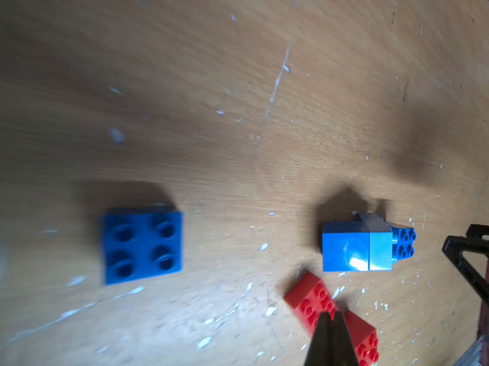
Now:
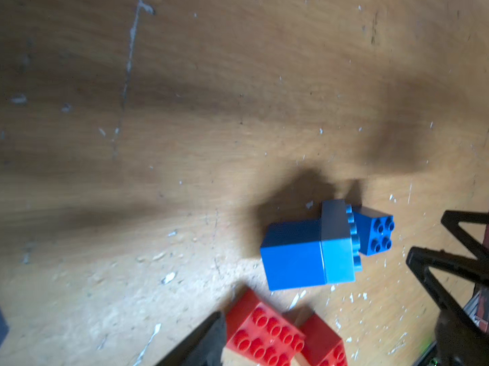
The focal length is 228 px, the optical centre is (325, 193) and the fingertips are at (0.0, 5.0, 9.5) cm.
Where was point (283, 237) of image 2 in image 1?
[340, 228]
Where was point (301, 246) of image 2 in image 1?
[355, 235]
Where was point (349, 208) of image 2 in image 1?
[381, 219]
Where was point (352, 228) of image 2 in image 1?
[390, 229]
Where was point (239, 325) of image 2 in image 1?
[305, 295]
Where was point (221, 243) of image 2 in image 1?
[297, 228]
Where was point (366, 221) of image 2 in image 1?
[395, 230]
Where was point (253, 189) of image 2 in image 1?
[321, 192]
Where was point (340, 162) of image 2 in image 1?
[376, 183]
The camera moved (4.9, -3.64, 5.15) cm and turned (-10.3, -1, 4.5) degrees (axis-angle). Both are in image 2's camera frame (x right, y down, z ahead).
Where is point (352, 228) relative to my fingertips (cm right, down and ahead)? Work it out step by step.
Match in image 1: (390, 229)
Lens distortion: small
Corrected for the turn = (390, 229) rotated by (10.3, 1, -4.5) degrees = (395, 183)
Parallax in y = 183 - 228 = -45 px
Pixels from centre = 183 - 193 = -10 px
Depth = (focal length · move down - pixels from centre · move ahead) / parallax = (228 · (-3.64) - (-10) · 5.15) / (-45) = (-829.92 - (-51.5)) / (-45) = -778.42 / (-45) = 17.3 cm
Right of the camera ≈ 2.1 cm
Down from the camera ≈ 2.5 cm
Offset = (right, down, depth) - fingertips = (2.1, 2.5, 17.3) - (0.0, 5.0, 9.5) = (2.1, -2.5, 7.8) cm
Is that point where the fingertips would close? no
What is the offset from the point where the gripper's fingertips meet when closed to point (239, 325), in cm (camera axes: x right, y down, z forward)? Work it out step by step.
Match in image 1: (305, 295)
Lens distortion: small
Corrected for the turn = (305, 295) rotated by (10.3, 1, -4.5) degrees = (316, 250)
Parallax in x = 316 - 239 = 77 px
Pixels from centre = 316 - 325 = -9 px
Depth = (focal length · move right - pixels from centre · move ahead) / parallax = (228 · 4.9 - (-9) · 5.15) / 77 = (1117.2 - (-46.35)) / 77 = 1163.55 / 77 = 15.1 cm
Right of the camera ≈ -5.8 cm
Down from the camera ≈ 8.2 cm
Offset = (right, down, depth) - fingertips = (-5.8, 8.2, 15.1) - (0.0, 5.0, 9.5) = (-5.8, 3.2, 5.6) cm
Is that point where the fingertips would close? no
